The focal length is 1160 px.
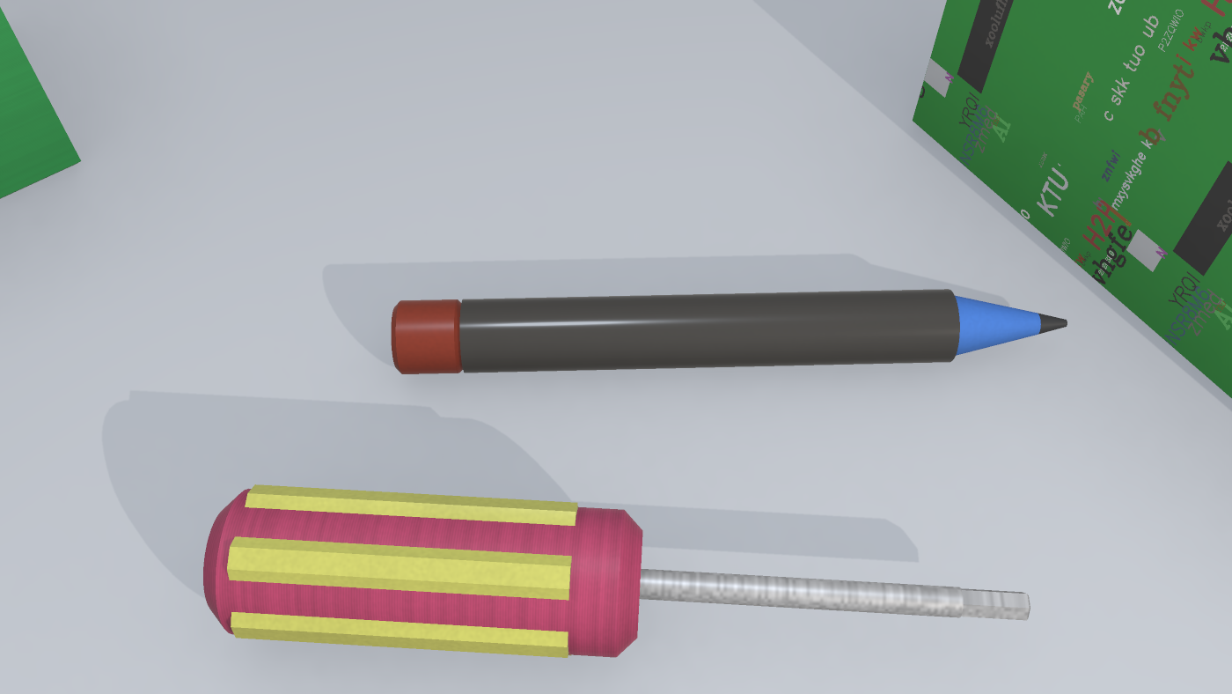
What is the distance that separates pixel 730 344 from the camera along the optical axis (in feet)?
0.671

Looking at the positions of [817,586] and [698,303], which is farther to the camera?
[698,303]

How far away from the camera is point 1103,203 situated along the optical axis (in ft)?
0.703

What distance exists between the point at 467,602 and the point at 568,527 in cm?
1.8

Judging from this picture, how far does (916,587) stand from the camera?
0.174 meters

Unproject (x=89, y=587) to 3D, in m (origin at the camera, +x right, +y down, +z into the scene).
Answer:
(-0.085, 0.039, 0.189)

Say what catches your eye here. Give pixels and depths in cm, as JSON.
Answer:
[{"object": "marker", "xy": [700, 330], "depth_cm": 20.4}]

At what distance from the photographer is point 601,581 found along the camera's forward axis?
16.6 centimetres

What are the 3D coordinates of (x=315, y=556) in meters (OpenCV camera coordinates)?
(-0.043, 0.030, 0.167)

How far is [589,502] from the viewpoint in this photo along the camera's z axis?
0.198m

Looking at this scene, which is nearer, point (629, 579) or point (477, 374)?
point (629, 579)

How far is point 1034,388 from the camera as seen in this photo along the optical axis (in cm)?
21.1

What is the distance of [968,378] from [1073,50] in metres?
0.060

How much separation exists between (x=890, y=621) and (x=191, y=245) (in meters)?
0.150

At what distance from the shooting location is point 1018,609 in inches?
6.80

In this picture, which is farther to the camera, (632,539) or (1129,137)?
(1129,137)

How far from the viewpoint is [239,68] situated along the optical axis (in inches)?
10.24

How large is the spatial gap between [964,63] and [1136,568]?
0.330 ft
